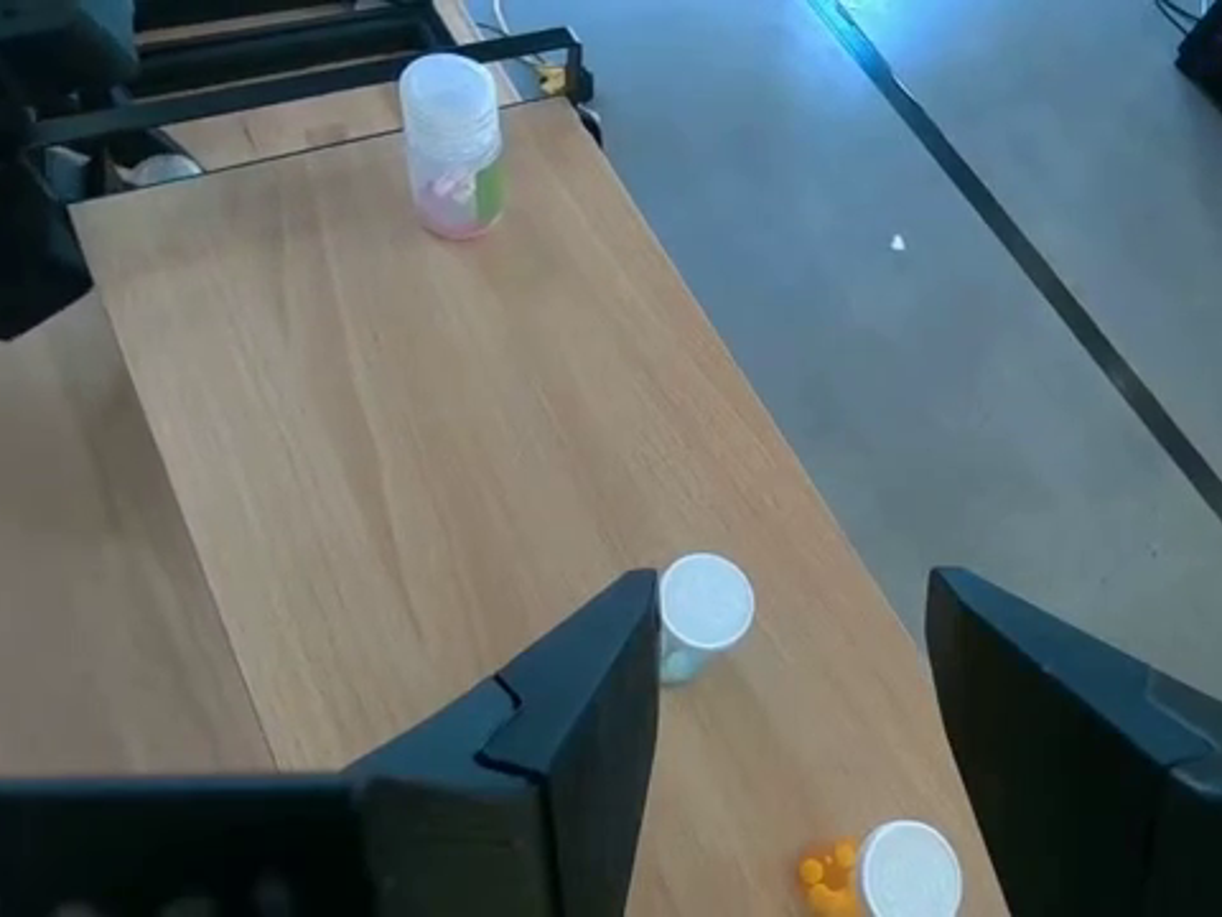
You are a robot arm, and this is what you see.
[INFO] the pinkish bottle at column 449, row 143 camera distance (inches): 11
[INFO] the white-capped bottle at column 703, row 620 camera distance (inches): 9
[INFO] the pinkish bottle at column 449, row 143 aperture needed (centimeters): 3
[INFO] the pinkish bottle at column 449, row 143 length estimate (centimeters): 6
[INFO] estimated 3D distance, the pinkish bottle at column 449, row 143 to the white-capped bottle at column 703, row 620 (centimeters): 19
